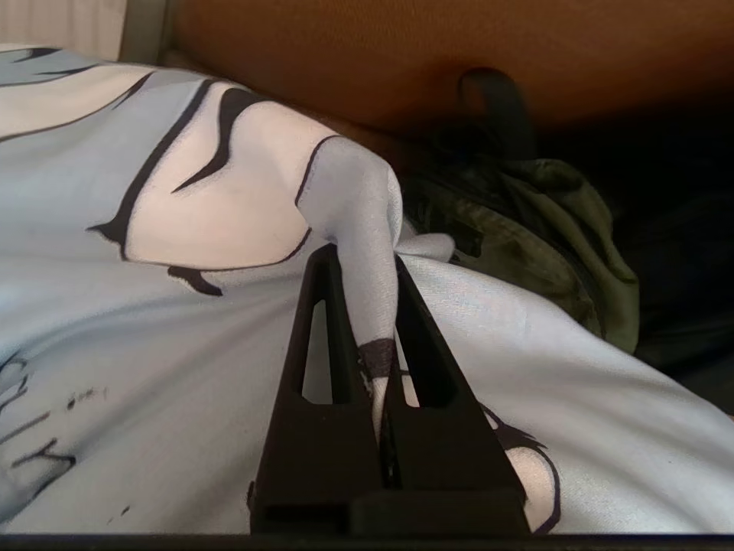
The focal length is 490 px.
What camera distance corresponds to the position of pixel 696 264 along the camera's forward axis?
0.388 m

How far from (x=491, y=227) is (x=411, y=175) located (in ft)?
0.319

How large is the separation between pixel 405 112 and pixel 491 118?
0.097m

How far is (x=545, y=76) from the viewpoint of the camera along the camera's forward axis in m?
0.353

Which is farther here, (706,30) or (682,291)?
(682,291)

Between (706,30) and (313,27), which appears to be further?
(313,27)

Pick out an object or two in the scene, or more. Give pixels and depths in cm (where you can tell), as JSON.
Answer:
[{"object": "penguin pillow", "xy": [59, 306]}, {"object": "green bag", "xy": [534, 238], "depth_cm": 37.9}]

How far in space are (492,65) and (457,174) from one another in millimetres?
87

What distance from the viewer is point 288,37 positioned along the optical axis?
1.217 feet

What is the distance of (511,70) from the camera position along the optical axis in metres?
0.353

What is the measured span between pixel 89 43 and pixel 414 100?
11.16 inches

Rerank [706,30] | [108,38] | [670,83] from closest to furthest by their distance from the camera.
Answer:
[706,30]
[670,83]
[108,38]

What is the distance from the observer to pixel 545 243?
37.7cm

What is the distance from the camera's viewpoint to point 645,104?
1.216 feet

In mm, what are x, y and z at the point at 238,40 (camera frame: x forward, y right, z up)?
(394, -106, 192)

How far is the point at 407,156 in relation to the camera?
0.473 m

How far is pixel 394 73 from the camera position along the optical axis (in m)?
0.386

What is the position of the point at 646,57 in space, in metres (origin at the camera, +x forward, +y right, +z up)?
(0.315, 0.168, 0.132)
